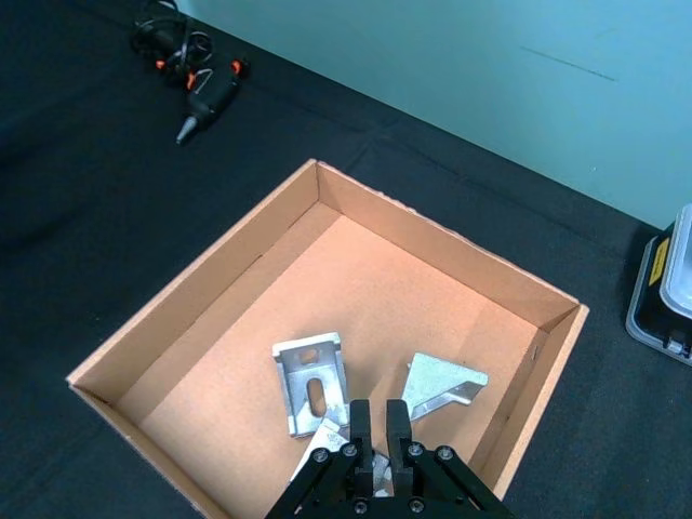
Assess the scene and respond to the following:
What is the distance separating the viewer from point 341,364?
9.21 inches

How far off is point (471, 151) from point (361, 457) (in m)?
0.30

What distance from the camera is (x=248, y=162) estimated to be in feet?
1.17

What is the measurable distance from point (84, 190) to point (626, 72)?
0.59 metres

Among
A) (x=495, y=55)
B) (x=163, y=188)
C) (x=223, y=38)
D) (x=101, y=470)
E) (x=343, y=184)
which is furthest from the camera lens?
(x=495, y=55)

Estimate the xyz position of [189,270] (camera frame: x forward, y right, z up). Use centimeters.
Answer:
(24.9, -9.1, -0.6)

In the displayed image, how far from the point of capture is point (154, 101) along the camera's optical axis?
398 millimetres

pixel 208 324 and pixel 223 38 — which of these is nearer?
pixel 208 324

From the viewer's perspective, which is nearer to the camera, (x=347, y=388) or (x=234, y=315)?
(x=347, y=388)

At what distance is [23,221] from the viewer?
0.32 meters

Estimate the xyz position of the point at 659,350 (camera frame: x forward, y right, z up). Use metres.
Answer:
(0.268, 0.199, -0.057)

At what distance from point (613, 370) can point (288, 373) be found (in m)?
0.20

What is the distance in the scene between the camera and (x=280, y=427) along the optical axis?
0.24 meters

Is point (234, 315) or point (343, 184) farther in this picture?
point (343, 184)

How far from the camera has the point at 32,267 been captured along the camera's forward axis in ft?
0.96

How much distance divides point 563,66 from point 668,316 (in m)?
0.41

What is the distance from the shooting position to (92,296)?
28.2cm

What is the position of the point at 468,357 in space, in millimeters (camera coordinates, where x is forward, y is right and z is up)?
(264, 77, -60)

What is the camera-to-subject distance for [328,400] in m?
0.24

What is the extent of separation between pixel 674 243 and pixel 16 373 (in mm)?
409

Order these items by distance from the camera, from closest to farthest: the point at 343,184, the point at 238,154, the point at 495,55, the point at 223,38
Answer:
the point at 343,184
the point at 238,154
the point at 223,38
the point at 495,55

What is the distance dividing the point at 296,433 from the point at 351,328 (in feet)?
0.24

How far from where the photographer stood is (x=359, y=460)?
0.13 m
